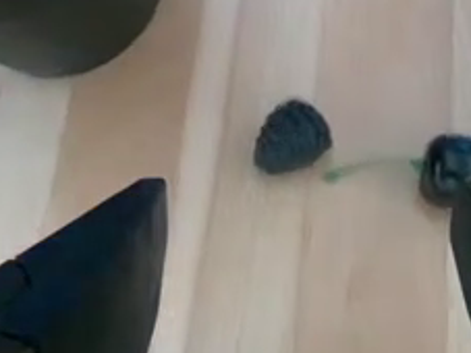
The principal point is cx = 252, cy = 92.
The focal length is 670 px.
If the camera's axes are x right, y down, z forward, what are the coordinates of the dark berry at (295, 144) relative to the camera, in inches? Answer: [0.6, 0.7, 8.8]
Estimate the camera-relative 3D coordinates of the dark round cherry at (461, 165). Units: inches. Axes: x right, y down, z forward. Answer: [2.5, 0.9, 8.2]
